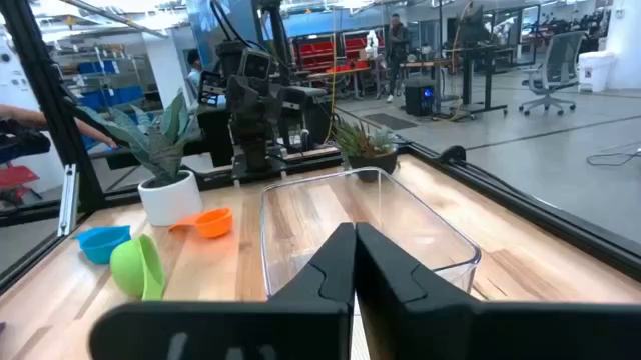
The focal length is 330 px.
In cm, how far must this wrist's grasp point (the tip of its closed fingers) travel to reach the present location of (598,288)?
34.0

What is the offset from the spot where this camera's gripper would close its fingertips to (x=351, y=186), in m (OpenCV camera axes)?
(0.044, -0.007, 0.531)

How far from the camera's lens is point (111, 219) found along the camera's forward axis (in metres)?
0.65

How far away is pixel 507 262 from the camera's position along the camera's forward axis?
367 mm

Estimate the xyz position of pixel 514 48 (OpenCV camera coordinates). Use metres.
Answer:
(2.743, -1.903, 4.618)

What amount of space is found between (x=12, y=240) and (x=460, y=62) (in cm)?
525.2

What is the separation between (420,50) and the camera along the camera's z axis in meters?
4.76

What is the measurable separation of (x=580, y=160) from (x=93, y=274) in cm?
360.4

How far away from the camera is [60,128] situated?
64.4cm

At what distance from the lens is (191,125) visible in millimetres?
609

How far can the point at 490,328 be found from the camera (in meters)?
0.03

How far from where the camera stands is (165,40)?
438.0 centimetres

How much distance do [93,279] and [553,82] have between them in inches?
223.96

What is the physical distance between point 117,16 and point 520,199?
4.81 meters

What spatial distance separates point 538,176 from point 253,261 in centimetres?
294.4

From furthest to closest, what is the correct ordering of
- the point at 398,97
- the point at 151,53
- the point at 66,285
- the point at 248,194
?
1. the point at 398,97
2. the point at 151,53
3. the point at 248,194
4. the point at 66,285

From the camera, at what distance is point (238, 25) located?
3.225 feet

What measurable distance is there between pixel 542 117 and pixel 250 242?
5063 mm

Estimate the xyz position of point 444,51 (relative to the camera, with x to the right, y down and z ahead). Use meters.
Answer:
(1.776, -1.902, 4.743)

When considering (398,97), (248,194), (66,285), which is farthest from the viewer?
(398,97)

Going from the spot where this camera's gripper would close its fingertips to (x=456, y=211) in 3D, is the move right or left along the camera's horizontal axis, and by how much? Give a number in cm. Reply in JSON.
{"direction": "right", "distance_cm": 19.2}

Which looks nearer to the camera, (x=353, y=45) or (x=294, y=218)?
(x=294, y=218)

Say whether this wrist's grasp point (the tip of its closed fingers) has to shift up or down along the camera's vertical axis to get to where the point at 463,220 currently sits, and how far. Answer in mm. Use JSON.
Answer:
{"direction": "down", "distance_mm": 39}

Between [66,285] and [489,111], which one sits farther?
[489,111]

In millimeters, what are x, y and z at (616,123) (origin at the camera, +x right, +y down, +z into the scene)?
(3387, -663, 3710)

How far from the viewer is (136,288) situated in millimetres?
375
